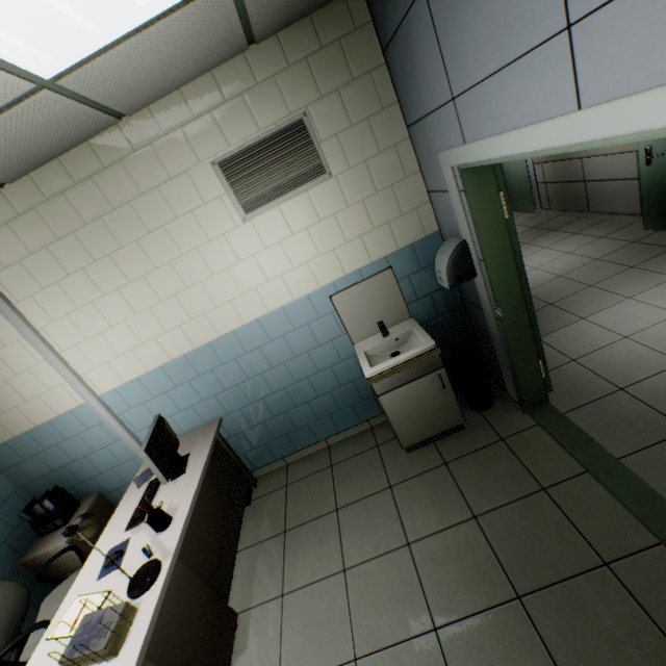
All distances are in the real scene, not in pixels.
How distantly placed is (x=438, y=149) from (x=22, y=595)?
4380 mm

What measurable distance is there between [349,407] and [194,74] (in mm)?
2963

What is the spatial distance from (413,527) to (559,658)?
3.23 ft

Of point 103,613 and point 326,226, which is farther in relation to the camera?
point 326,226

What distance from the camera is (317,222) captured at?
2.70 meters

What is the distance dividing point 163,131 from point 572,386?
12.5ft

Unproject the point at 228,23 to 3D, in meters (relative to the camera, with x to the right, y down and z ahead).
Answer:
(-0.58, -1.71, 1.84)

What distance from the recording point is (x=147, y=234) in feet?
8.58

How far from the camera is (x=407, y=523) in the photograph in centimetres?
248

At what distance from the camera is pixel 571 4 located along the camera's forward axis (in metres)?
0.96

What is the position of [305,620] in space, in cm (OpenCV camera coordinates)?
(-18, 192, 223)

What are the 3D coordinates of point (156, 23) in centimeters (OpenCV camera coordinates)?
(-83, -145, 156)

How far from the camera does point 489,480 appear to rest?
2.49 meters

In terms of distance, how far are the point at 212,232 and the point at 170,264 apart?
45cm

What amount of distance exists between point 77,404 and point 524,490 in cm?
384

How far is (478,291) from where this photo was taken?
2574mm

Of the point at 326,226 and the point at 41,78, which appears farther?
the point at 326,226

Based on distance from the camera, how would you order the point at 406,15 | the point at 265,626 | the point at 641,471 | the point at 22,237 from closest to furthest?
the point at 406,15
the point at 641,471
the point at 265,626
the point at 22,237

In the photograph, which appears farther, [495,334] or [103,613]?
[495,334]

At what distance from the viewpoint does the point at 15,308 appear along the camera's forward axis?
2713 mm

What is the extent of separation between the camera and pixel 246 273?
9.20 ft

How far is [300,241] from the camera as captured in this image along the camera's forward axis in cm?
275

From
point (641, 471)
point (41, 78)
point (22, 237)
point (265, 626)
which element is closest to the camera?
point (41, 78)
